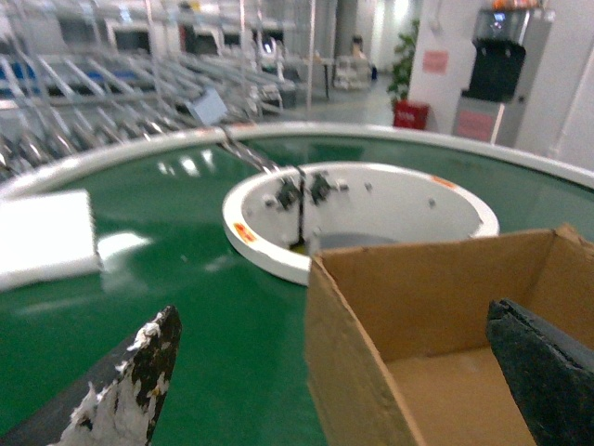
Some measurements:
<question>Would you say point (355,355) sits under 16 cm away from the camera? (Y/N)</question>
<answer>N</answer>
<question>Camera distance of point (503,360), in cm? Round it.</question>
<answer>9 cm</answer>
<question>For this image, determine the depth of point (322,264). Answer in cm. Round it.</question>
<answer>38 cm</answer>
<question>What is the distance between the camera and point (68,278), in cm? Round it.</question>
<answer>65 cm</answer>
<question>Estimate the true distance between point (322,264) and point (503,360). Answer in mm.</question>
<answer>289 mm</answer>
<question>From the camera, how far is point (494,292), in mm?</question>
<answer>478 mm</answer>
